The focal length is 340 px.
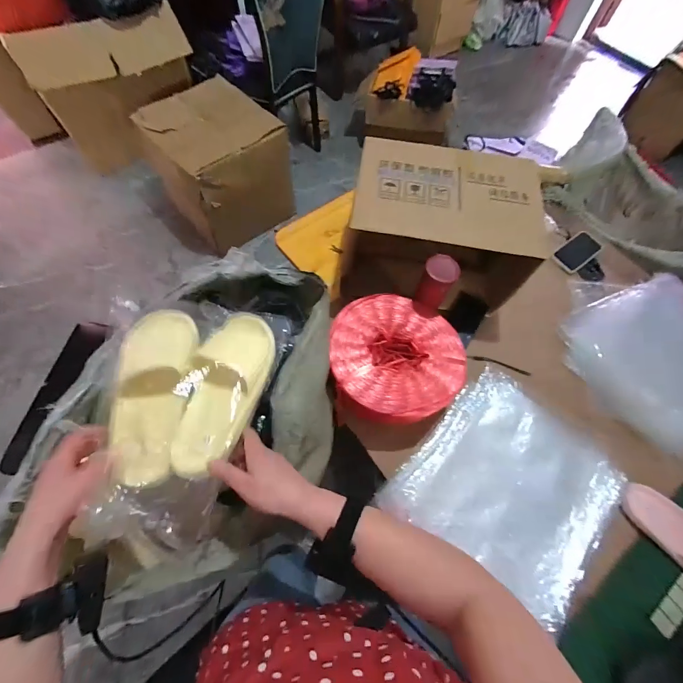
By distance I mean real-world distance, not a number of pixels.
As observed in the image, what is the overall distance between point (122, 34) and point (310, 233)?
1.53 m

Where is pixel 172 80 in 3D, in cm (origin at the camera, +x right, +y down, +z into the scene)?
(-87.9, -136.1, 175.5)

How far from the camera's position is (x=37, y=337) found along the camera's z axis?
5.031 feet

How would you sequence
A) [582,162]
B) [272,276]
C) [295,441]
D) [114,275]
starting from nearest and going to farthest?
[295,441], [272,276], [582,162], [114,275]

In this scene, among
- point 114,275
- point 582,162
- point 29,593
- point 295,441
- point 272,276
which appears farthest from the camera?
point 114,275

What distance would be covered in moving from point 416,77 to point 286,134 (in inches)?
41.15

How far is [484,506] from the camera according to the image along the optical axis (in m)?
0.67

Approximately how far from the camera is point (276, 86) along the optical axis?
1.64 m

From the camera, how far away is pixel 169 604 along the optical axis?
3.848 feet

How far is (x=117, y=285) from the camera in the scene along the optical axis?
1.76m

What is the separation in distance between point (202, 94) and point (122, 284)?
3.331 ft

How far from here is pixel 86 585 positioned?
1.195ft

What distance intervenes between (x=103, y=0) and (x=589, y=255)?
2.19m

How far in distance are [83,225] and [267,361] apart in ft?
7.16

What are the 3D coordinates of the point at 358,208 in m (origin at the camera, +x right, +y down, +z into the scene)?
(0.035, -0.274, 0.696)

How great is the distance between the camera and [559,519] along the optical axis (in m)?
0.67

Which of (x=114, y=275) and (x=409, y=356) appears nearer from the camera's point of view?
(x=409, y=356)

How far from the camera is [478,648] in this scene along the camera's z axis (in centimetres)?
28.8

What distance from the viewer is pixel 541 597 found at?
610mm

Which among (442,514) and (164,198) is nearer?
(442,514)

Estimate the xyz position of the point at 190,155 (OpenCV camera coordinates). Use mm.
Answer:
(-694, -853, 1545)

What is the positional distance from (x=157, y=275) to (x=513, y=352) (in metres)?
1.72

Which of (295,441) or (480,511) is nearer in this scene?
(295,441)
